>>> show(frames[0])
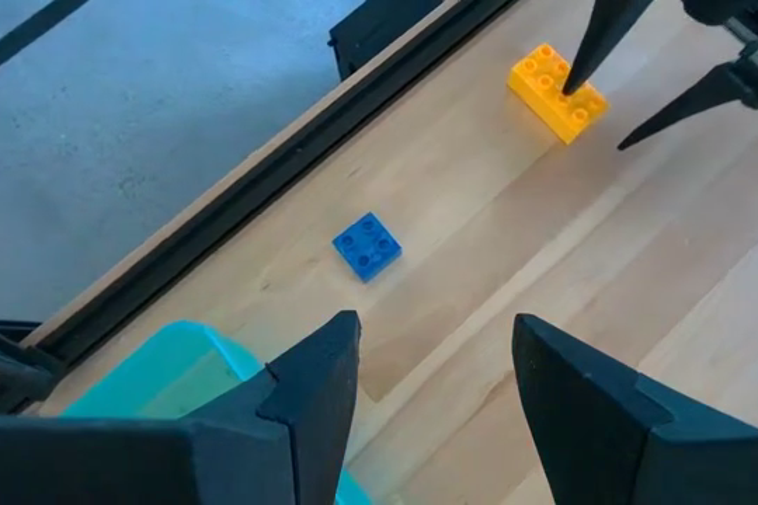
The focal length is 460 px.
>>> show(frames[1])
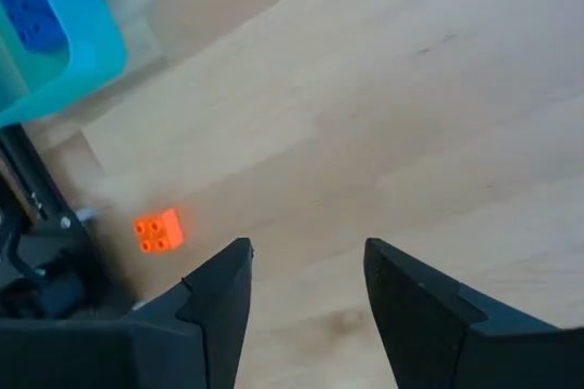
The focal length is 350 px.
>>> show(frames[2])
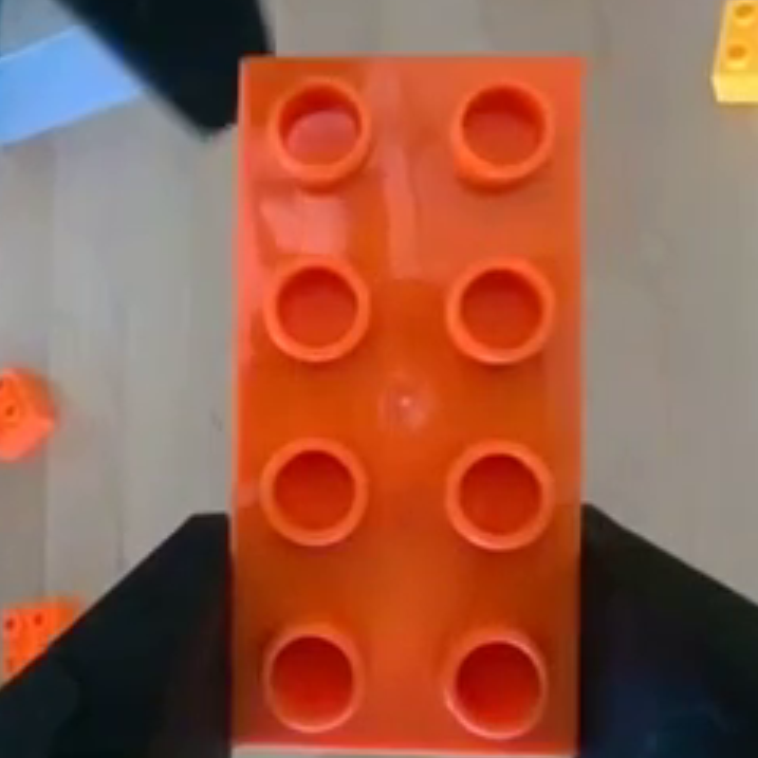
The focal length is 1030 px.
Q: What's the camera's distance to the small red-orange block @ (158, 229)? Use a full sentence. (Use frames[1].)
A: The camera's distance to the small red-orange block @ (158, 229) comes out to 306 millimeters.
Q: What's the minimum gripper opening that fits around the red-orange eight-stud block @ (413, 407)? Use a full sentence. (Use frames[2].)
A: The width across the red-orange eight-stud block @ (413, 407) works out to 32 millimeters.
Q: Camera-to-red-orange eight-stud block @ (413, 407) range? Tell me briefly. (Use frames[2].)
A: The depth of the red-orange eight-stud block @ (413, 407) is 93 millimeters.
